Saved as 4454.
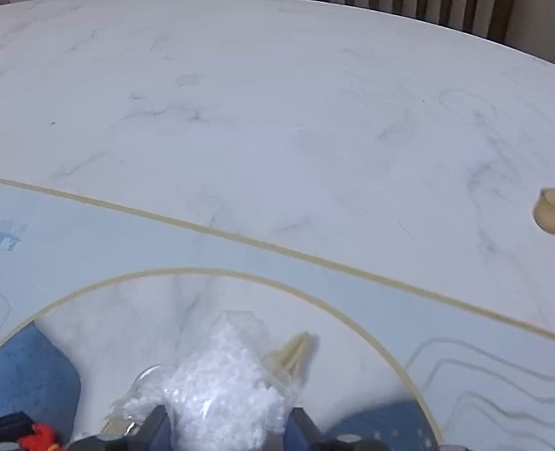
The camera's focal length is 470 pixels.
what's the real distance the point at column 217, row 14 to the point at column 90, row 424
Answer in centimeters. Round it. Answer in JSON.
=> {"estimate_cm": 39}
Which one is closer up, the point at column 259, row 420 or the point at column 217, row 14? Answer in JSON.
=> {"estimate": "point at column 259, row 420"}
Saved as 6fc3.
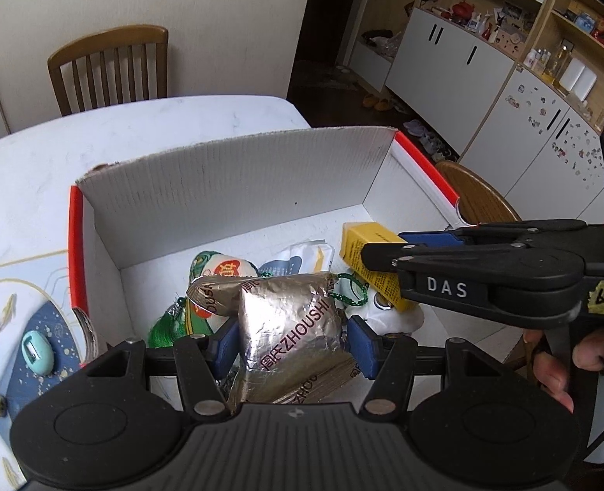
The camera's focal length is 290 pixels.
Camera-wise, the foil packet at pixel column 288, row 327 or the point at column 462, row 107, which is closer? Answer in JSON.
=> {"estimate": "foil packet at pixel column 288, row 327"}
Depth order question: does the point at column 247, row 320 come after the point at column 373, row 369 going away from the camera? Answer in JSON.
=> {"estimate": true}
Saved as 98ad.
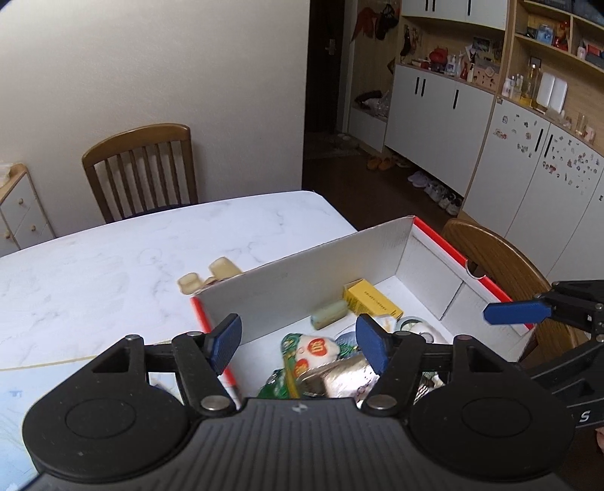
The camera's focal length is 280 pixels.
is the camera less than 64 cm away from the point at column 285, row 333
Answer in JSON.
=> {"estimate": true}
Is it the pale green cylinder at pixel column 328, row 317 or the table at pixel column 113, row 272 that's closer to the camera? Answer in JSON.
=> {"estimate": "pale green cylinder"}
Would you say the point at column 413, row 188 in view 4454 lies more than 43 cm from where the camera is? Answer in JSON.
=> {"estimate": false}
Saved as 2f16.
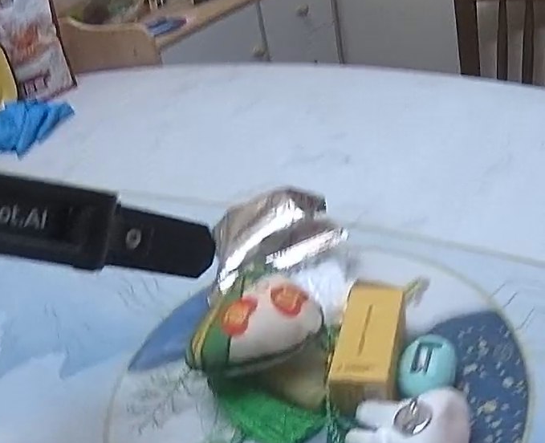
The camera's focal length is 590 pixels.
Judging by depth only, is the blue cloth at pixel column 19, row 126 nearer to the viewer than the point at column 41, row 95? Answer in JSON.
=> {"estimate": true}
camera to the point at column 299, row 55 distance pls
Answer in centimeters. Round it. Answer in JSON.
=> {"estimate_cm": 131}
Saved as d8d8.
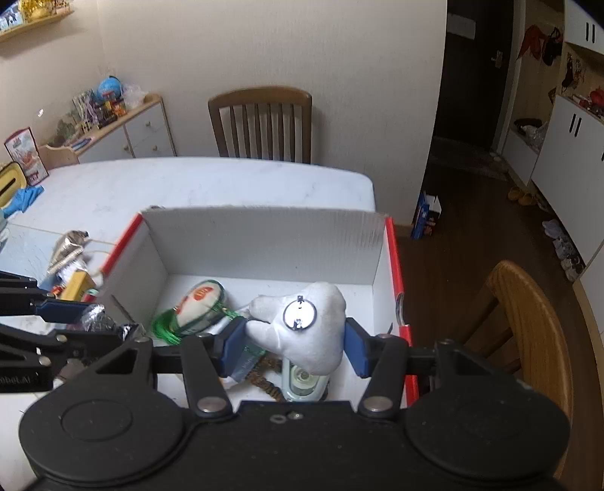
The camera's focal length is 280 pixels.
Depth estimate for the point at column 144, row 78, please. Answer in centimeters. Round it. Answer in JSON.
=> {"estimate_cm": 106}
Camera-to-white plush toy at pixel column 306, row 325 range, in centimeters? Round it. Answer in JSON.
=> {"estimate_cm": 13}
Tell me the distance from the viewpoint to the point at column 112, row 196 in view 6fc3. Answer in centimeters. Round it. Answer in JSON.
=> {"estimate_cm": 17}
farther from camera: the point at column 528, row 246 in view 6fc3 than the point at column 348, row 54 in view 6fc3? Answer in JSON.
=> {"estimate": false}
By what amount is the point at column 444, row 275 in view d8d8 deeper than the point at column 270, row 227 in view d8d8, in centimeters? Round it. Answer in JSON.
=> {"estimate_cm": 99}
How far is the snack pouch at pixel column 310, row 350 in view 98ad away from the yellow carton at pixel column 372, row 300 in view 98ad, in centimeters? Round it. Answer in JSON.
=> {"estimate_cm": 11}
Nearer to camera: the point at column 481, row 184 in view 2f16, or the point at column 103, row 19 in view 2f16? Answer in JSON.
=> {"estimate": "point at column 481, row 184 in view 2f16"}
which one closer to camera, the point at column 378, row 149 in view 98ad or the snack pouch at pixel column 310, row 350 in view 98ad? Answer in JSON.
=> {"estimate": "snack pouch at pixel column 310, row 350 in view 98ad"}
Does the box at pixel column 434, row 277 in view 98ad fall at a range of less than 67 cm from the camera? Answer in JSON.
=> {"estimate": true}
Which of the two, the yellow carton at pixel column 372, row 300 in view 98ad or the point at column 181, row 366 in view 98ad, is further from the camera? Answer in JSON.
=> {"estimate": "yellow carton at pixel column 372, row 300 in view 98ad"}
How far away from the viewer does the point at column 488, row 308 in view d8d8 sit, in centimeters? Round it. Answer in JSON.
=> {"estimate_cm": 38}
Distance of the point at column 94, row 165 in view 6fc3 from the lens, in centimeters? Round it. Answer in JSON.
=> {"estimate_cm": 30}
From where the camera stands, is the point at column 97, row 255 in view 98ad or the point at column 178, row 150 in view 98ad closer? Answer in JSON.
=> {"estimate": "point at column 97, row 255 in view 98ad"}
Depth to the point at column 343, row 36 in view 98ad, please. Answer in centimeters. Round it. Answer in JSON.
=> {"estimate_cm": 228}
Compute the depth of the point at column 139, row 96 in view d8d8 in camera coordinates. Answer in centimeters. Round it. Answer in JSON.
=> {"estimate_cm": 107}
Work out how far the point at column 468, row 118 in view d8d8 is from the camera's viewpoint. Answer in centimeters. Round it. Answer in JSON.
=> {"estimate_cm": 211}
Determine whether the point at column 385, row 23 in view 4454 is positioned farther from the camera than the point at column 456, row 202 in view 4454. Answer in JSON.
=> {"estimate": true}
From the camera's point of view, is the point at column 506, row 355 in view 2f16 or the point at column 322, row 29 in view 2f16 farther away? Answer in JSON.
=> {"estimate": "point at column 322, row 29 in view 2f16"}
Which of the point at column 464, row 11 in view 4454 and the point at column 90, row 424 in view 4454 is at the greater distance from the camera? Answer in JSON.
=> {"estimate": "point at column 464, row 11 in view 4454"}
